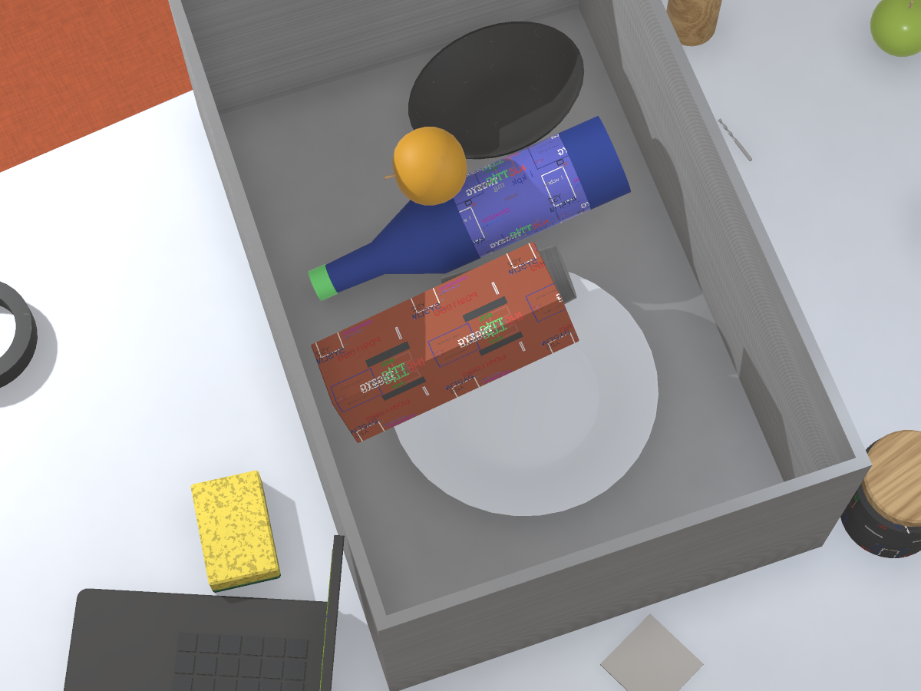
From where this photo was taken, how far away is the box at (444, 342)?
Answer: ~1.53m.
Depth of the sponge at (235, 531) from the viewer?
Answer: ~1.59m.
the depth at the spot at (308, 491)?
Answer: ~1.64m.
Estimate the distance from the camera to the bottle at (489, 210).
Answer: ~1.65m.
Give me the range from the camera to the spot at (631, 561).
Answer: ~1.43m.
